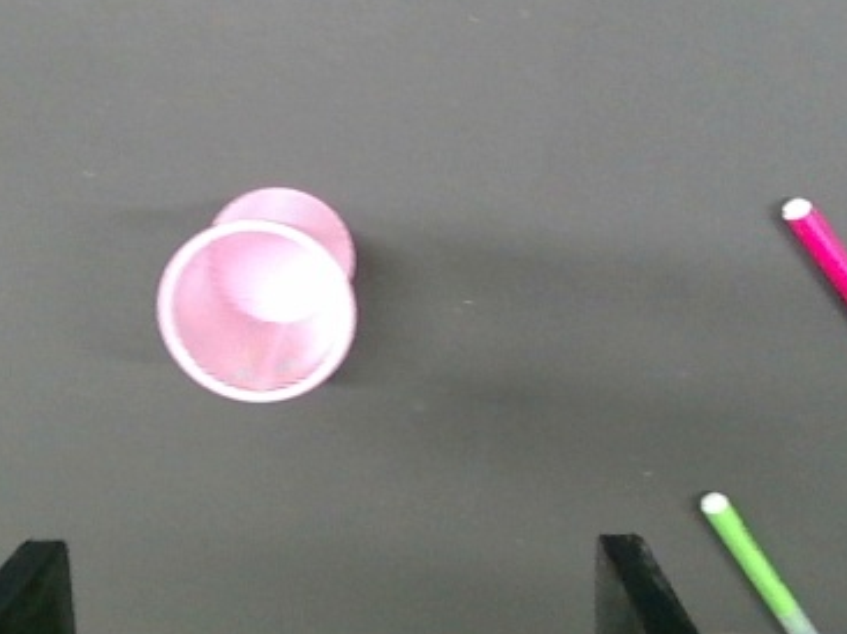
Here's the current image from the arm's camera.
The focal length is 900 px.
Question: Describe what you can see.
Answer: A pink cup-shaped object stands on a plain grey surface, with a bright pink stick and a green stick partly in view on the right and dark gripper fingers at the bottom.

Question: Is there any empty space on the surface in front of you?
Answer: Yes, much of the grey surface is empty.

Question: From where the fingers are now, what move reaches the pink cup near [251, 306]? Give all three directions. I need it in cm.
Answer: 7.1 centimetres left; 0.5 centimetres up; 34.3 centimetres forward.

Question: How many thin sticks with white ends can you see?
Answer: There are two thin sticks with white ends.

